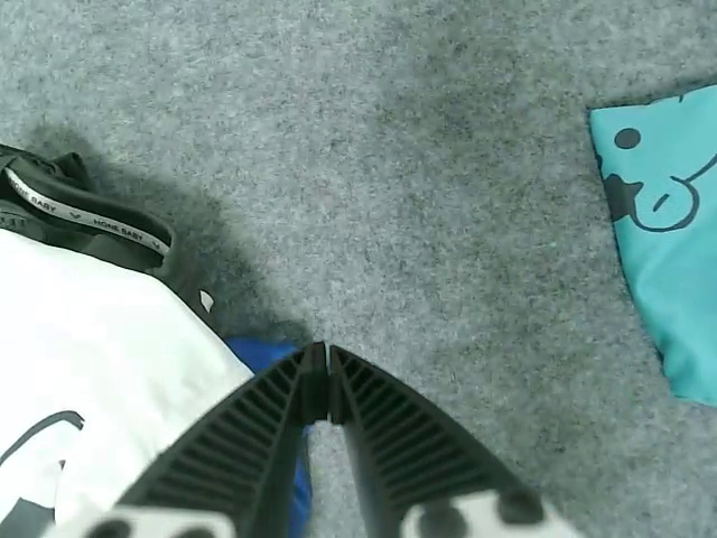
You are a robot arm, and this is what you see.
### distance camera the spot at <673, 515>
around 26.2 centimeters

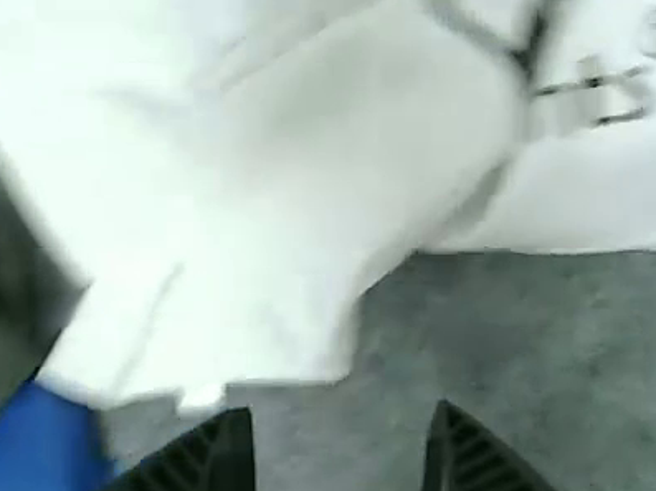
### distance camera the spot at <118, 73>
around 25.5 centimeters

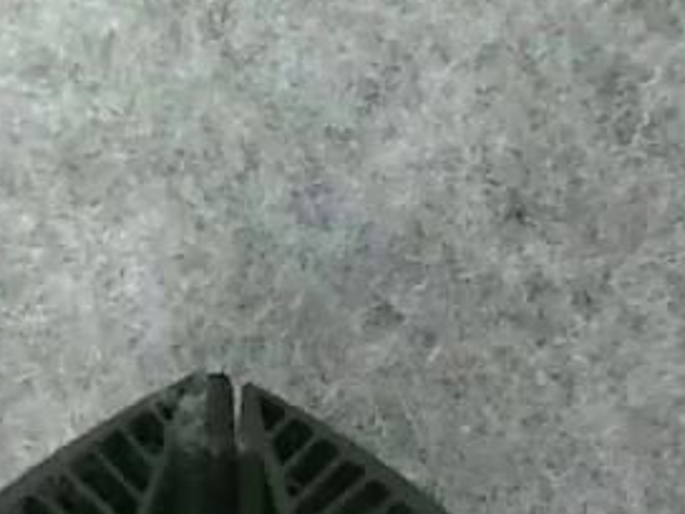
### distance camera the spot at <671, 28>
around 14.1 centimeters

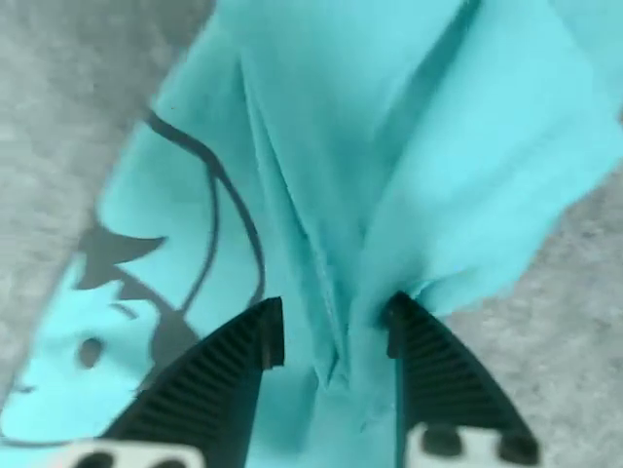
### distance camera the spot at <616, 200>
around 14.2 centimeters

